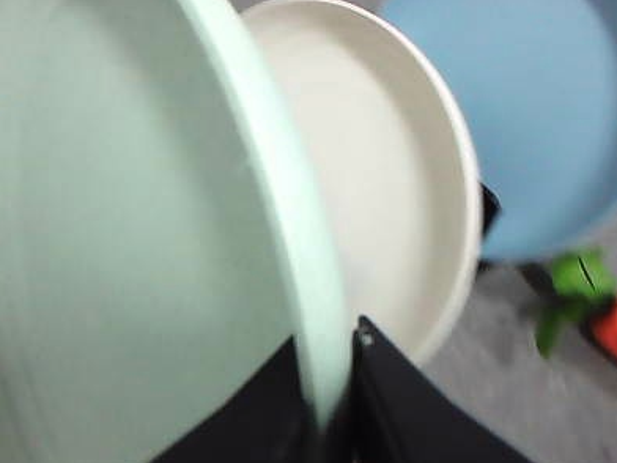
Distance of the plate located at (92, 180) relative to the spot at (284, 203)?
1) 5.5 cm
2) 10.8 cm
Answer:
2
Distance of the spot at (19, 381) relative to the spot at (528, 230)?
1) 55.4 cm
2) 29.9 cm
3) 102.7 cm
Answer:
2
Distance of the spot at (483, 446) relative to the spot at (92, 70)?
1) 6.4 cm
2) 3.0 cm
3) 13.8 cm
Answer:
3
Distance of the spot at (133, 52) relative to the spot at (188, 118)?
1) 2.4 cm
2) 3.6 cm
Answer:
1
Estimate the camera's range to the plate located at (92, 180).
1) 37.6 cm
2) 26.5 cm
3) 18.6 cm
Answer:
3
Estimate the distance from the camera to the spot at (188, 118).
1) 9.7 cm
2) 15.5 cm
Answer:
2
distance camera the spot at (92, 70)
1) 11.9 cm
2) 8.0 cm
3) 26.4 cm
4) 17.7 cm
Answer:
4
